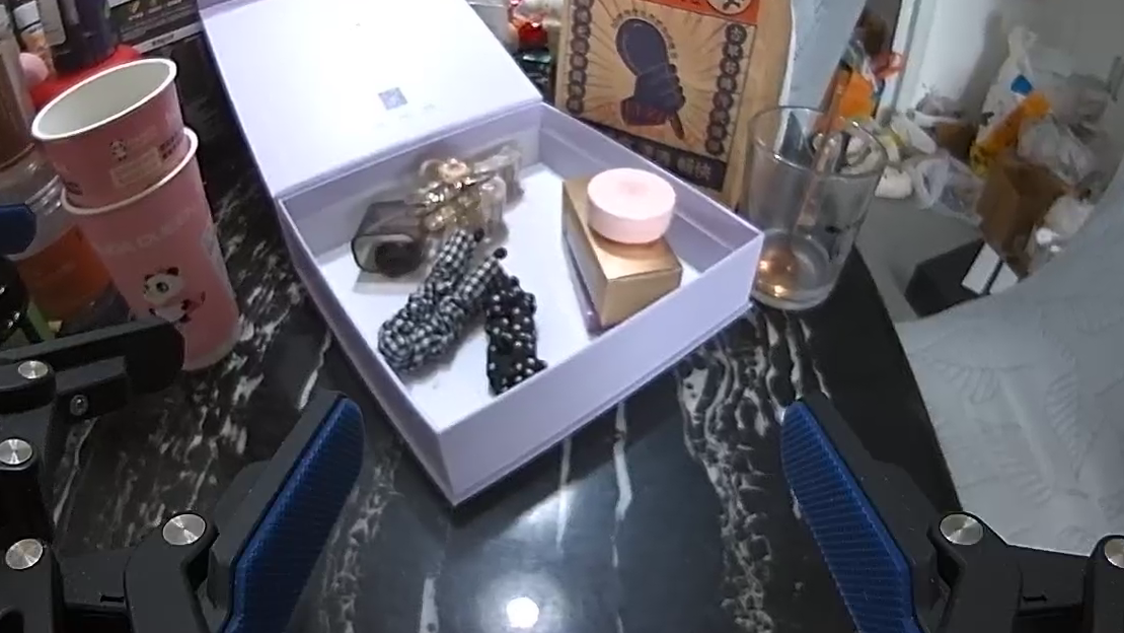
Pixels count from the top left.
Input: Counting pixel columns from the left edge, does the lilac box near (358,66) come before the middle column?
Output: yes
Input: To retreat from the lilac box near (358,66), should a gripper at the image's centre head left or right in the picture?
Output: right
